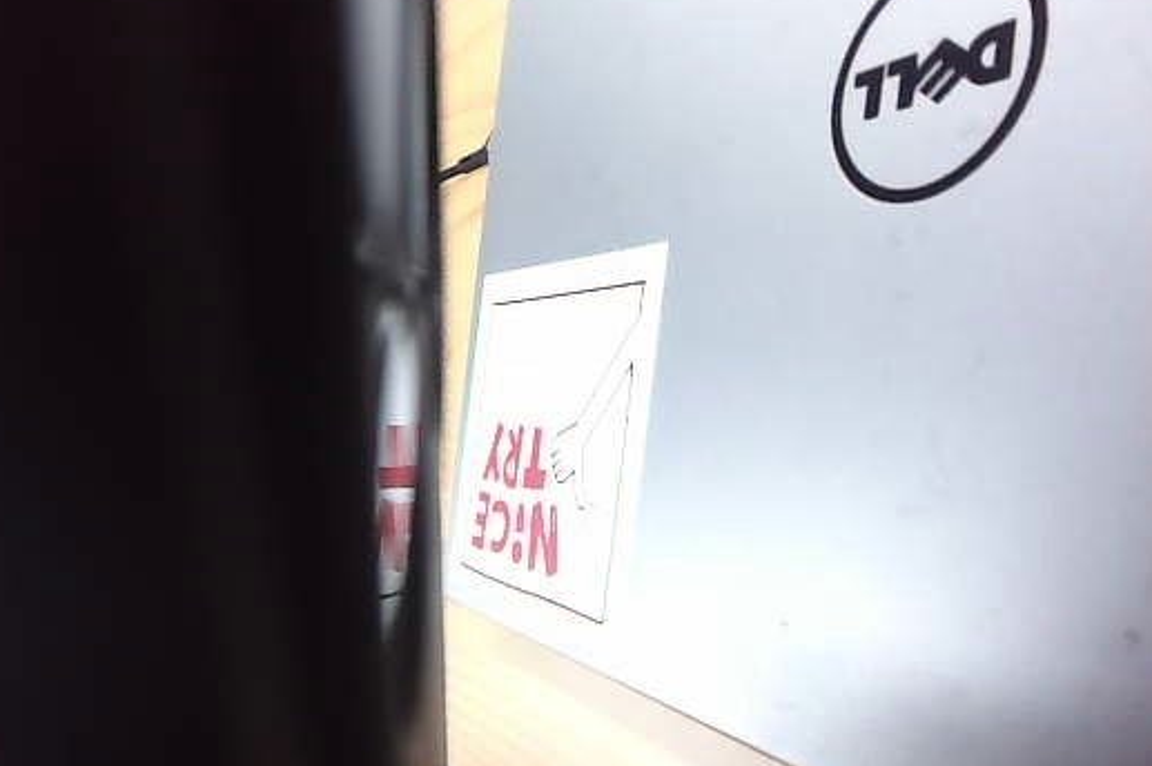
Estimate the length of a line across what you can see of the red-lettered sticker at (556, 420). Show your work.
True size: about 8.4 cm
Edges: (536, 594), (576, 258)
Size in pixels = sqrt((576 - 536)^2 + (594 - 258)^2) = 338 px
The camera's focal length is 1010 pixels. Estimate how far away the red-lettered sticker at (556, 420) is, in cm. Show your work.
Depth = focal length * true size / size in pixels = 1010 * 8.4 / 338 = 25.1 cm
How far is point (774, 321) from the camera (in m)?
0.185
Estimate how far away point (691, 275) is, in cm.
20.9
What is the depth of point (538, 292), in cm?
26.7
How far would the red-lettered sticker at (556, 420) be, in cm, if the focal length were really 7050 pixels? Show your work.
Depth = focal length * true size / size in pixels = 7050 * 8.4 / 338 = 175.2 cm
